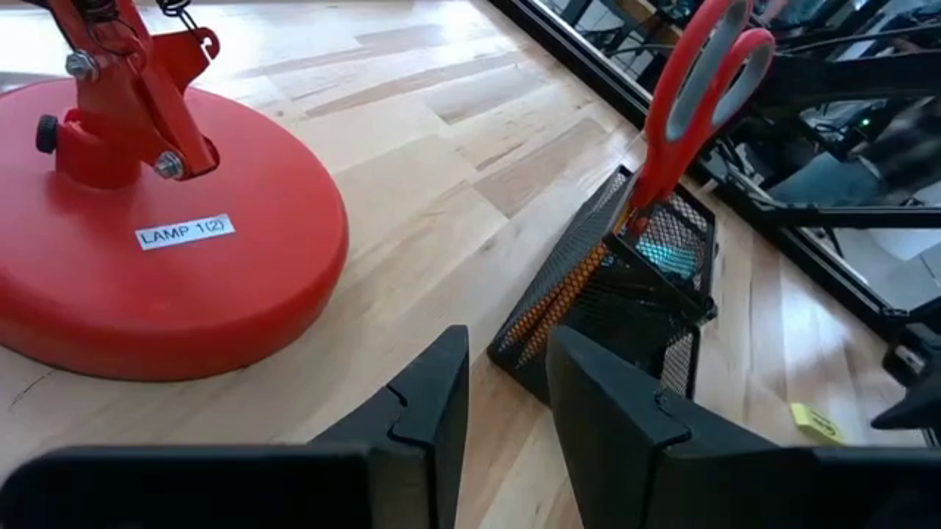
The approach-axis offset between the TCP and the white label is 8 centimetres.
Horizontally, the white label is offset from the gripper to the left.
